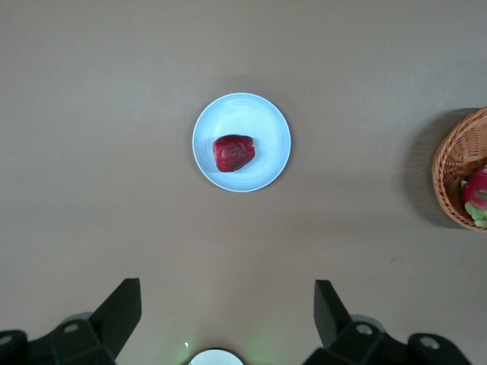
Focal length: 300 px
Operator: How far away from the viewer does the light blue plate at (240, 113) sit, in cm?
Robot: approx. 59.8 cm
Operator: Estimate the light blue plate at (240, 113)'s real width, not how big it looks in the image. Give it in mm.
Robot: approx. 197 mm
